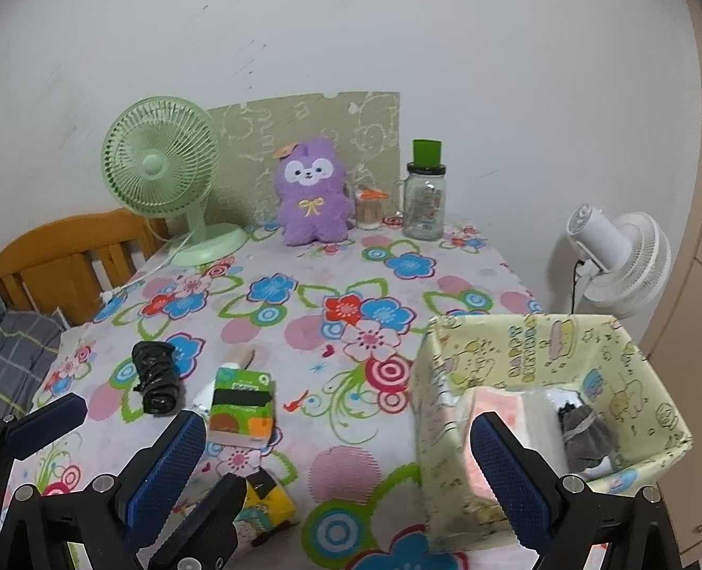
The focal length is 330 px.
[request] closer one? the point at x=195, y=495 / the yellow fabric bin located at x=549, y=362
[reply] point at x=195, y=495
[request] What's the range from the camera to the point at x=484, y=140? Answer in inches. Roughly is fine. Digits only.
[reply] 25
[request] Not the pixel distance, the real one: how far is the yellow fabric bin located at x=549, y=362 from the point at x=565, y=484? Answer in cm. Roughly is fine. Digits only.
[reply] 24
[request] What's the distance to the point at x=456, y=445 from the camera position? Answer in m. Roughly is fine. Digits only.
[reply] 0.15
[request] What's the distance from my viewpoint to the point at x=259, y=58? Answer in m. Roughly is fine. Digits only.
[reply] 0.54
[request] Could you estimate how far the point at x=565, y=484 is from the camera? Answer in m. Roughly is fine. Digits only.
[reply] 0.06
